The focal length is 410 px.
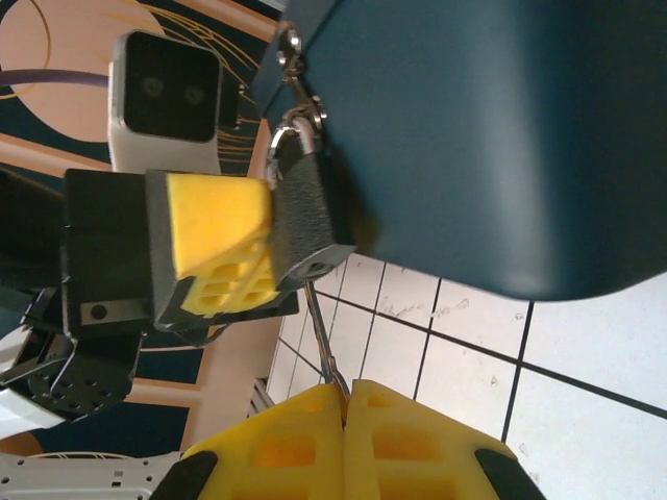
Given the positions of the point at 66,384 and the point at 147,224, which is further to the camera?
the point at 66,384

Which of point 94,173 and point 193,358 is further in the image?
point 193,358

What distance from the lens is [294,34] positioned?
114 mm

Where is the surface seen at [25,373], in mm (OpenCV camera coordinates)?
(-189, 73, 250)

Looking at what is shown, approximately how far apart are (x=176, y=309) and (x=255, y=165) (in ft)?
2.160

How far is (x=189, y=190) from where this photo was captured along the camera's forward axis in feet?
0.419

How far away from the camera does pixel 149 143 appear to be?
183 millimetres

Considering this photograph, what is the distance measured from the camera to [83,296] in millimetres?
164

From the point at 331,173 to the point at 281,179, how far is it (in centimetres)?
1.7

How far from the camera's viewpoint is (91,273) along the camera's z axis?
0.529ft

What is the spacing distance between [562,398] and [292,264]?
21.1cm

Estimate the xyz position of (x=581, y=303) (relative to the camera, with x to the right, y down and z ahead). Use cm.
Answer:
(14.7, 2.9, 24.1)

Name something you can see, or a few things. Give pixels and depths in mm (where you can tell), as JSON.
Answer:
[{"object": "clasp", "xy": [292, 65], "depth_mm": 119}, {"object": "black padlock", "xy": [307, 214], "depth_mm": 107}, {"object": "thin key", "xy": [321, 335]}, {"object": "blue tin", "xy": [469, 125], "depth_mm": 64}]

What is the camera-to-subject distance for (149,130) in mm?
179

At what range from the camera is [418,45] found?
70mm

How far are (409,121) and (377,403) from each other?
54 millimetres

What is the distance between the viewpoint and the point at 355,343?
0.477 m

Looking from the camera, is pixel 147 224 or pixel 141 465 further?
pixel 141 465
